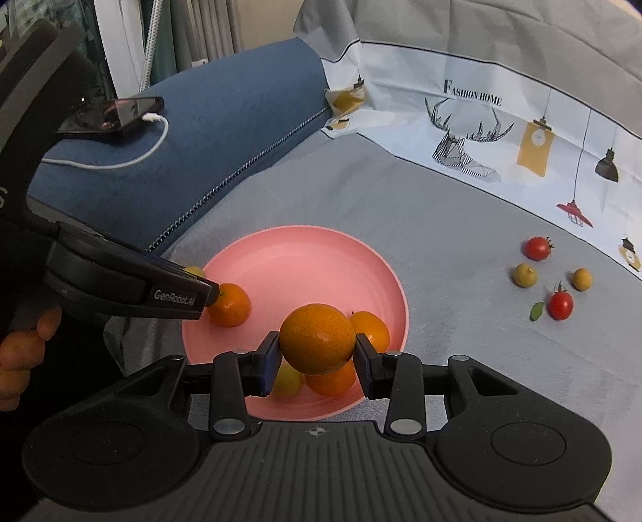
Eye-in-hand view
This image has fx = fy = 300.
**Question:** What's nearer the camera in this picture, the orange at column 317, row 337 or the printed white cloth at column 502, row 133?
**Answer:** orange

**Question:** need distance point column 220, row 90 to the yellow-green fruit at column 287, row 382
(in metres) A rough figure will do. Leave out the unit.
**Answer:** 0.35

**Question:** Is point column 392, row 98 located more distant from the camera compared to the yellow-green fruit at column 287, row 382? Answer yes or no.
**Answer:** Yes

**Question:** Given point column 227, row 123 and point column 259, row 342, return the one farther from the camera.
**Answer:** point column 227, row 123

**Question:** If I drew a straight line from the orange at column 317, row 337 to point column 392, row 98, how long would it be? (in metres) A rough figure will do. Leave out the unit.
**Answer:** 0.57

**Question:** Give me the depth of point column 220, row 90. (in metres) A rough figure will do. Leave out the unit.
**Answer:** 0.33

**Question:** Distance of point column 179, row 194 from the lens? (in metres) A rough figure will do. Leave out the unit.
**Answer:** 0.30

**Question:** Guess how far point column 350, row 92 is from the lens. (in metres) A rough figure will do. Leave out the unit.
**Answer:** 0.50

